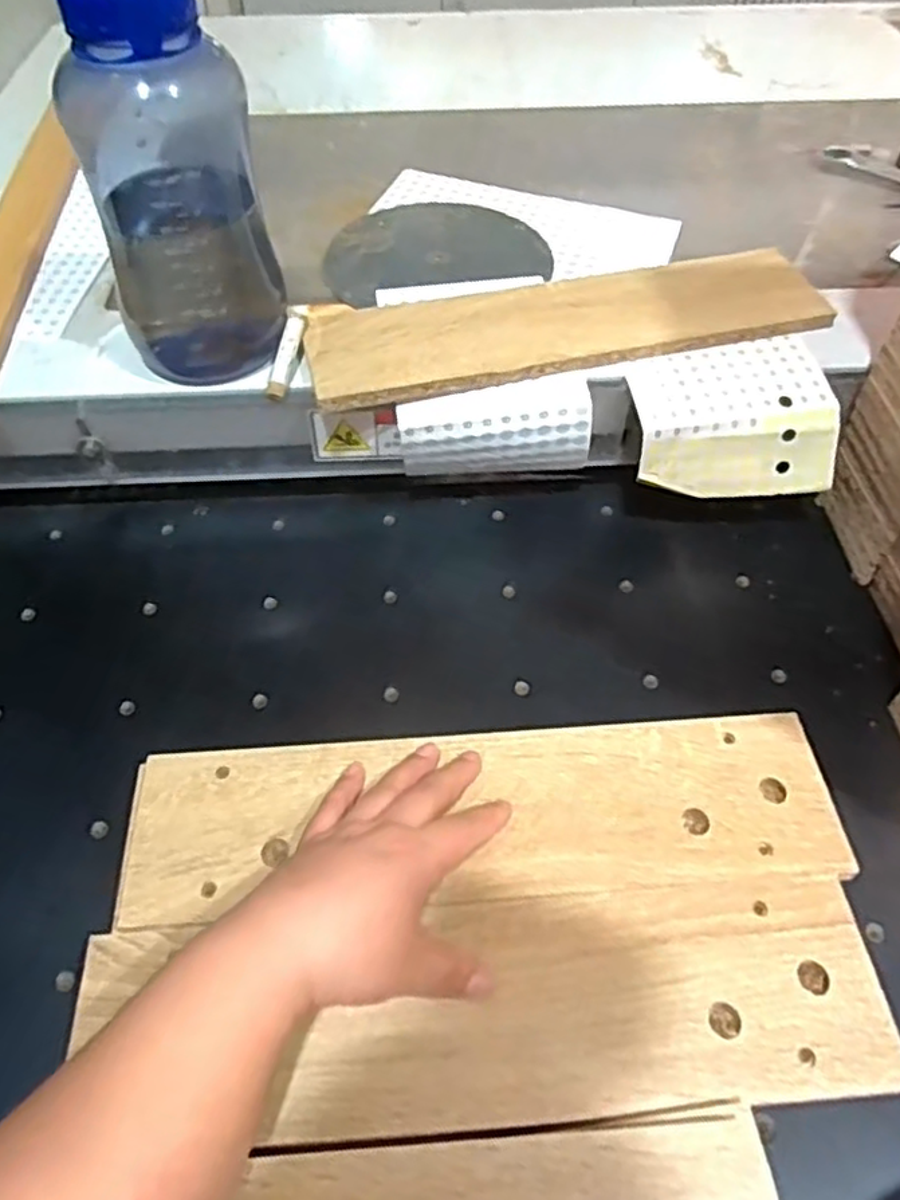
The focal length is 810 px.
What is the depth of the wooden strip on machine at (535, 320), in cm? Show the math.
Edge pixels: (307, 364), (820, 293)
Physical size ≈ 37.1 cm
Apparent size = √((820 - 307)² + (364 - 293)²) = 518 px
Distance = focal length · physical size / apparent size = 810 · 37.1 / 518 = 58.0 cm
